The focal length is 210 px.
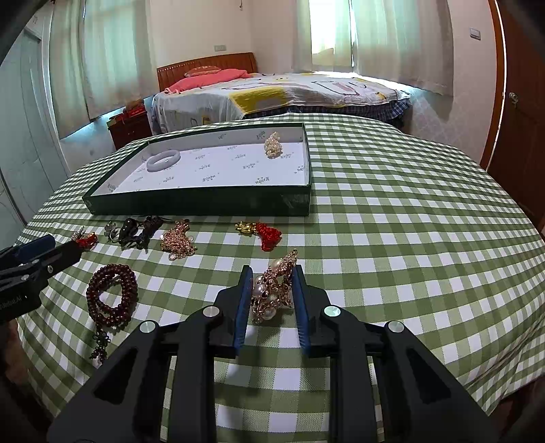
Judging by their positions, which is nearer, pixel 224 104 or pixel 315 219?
pixel 315 219

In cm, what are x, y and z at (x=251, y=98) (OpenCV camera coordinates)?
(-7.2, -41.0, 62.4)

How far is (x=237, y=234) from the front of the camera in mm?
193

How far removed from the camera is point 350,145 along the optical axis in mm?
342

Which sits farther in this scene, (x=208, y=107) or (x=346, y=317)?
(x=208, y=107)

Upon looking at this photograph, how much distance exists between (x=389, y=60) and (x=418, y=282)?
5.711ft

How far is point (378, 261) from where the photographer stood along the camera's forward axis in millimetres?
155

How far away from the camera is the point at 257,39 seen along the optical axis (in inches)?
82.13

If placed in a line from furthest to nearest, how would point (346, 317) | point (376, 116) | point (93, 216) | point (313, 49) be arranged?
point (313, 49) → point (376, 116) → point (93, 216) → point (346, 317)

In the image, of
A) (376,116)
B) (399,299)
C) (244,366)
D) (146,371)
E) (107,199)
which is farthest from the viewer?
(376,116)

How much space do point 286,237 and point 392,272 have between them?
0.097 meters

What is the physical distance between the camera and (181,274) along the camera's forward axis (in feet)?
0.527

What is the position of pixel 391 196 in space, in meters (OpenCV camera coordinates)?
(0.141, -0.028, 0.221)

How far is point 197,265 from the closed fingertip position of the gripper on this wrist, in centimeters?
7.5

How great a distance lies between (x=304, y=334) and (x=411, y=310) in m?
0.100

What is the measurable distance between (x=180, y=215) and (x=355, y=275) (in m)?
0.188

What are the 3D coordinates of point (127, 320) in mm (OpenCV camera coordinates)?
(-116, 80, 123)

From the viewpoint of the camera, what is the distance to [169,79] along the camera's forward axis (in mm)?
1862

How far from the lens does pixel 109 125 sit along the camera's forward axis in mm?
1508

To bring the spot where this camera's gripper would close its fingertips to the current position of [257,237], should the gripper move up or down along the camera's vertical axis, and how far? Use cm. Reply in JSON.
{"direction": "up", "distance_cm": 2.1}

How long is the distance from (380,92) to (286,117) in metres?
0.996

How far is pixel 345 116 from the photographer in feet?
1.797

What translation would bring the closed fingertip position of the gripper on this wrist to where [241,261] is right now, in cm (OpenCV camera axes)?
(-2.7, -0.3, 4.0)

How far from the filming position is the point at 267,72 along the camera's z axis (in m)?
2.309

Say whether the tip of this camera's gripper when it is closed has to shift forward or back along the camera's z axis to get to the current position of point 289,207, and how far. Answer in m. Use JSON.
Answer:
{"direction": "forward", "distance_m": 0.069}

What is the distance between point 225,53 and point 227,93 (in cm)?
242.1

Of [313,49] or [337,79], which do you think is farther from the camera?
[313,49]
